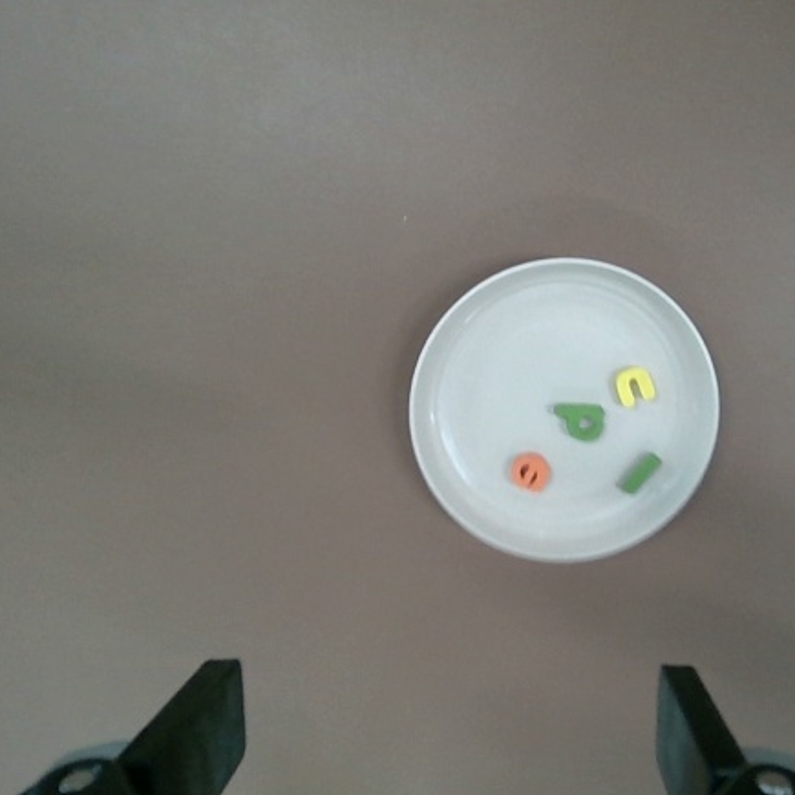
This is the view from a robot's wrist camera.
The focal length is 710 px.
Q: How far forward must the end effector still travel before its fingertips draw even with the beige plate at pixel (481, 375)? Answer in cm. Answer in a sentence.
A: Along where the gripper points, the separation between its tips and the beige plate at pixel (481, 375) is 31.2 cm.
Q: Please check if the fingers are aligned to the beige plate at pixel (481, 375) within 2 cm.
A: no
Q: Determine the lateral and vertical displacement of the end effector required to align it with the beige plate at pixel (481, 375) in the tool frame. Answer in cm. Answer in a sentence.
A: Aligning the claw with the beige plate at pixel (481, 375) in the tool frame takes 0.1 cm to the left and 5.5 cm up.
